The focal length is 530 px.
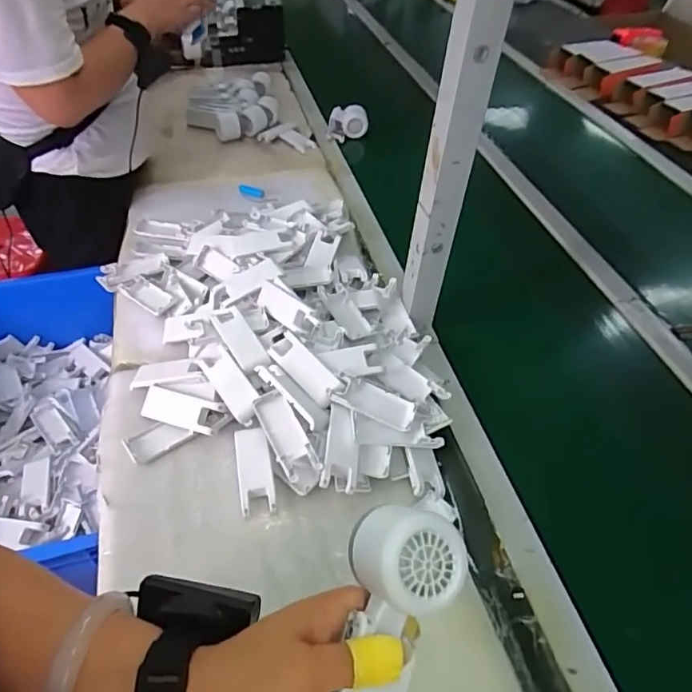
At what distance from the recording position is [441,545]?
1.041 feet

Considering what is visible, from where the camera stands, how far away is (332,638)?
287mm

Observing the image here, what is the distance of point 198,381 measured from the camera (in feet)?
2.06

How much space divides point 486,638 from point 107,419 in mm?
475

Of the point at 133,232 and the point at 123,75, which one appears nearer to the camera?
the point at 123,75

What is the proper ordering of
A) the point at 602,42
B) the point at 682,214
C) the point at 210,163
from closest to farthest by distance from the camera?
the point at 210,163, the point at 682,214, the point at 602,42

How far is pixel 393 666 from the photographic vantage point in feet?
0.93

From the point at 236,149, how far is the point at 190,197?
0.741 ft

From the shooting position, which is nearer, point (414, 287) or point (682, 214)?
point (414, 287)

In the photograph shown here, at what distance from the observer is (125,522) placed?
53.7cm

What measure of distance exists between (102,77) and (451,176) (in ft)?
1.83

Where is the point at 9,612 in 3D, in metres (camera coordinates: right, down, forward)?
(-0.186, 0.146, 0.276)

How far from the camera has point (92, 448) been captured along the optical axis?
76.2 cm

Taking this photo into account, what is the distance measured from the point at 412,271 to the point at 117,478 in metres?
0.44

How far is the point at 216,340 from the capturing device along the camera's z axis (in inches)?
25.31

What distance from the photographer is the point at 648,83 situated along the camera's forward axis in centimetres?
139.3

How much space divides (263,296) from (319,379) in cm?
15.3

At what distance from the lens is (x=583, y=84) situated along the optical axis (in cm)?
147.2

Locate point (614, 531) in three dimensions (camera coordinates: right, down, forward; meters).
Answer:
(0.358, 0.251, 0.753)

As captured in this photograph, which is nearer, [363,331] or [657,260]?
[363,331]

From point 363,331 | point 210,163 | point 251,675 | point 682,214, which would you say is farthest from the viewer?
point 682,214

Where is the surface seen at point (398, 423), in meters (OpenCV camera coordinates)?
(0.056, 0.087, 0.609)

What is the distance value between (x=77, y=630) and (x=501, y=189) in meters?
0.98
